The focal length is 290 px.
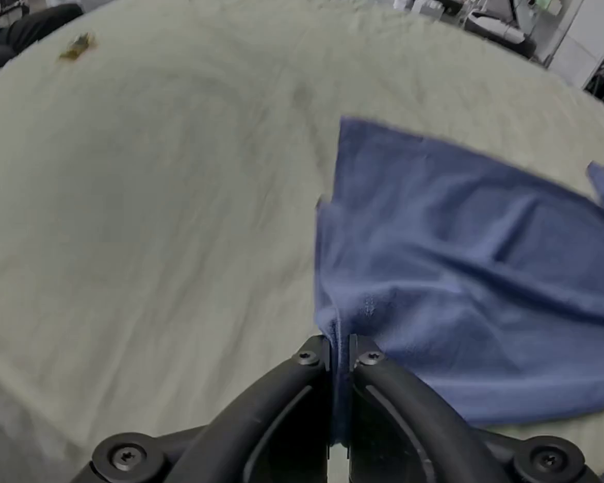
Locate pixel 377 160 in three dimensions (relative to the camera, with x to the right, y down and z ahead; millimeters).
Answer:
(75, -81, 279)

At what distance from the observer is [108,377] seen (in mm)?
153

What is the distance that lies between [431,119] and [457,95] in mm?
124

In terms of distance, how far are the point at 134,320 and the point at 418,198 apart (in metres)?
0.252

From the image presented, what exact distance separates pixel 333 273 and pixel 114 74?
415 millimetres

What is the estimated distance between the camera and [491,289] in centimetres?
20.7

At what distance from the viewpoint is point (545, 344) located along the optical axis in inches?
6.91

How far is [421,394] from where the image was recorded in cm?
6.9

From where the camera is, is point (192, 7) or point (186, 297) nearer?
point (186, 297)

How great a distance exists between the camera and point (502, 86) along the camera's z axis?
46.6 centimetres

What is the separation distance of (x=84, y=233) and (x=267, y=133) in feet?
0.644

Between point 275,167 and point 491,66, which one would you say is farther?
point 491,66

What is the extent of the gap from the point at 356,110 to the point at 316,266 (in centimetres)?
21.5

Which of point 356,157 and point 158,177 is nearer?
point 158,177

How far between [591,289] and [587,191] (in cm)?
22.9

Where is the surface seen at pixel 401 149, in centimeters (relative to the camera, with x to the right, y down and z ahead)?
(10.5, -9.8, 29.0)

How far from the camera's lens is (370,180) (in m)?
0.263

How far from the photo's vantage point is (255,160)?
261 mm

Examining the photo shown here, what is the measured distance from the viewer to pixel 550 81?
60.7cm

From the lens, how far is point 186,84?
321 millimetres

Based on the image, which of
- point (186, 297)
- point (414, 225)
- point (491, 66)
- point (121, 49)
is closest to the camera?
point (186, 297)

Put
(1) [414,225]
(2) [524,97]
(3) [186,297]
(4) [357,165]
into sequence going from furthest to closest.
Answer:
(2) [524,97] → (4) [357,165] → (1) [414,225] → (3) [186,297]

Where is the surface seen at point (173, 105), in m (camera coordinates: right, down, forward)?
(-0.153, -0.152, 0.297)
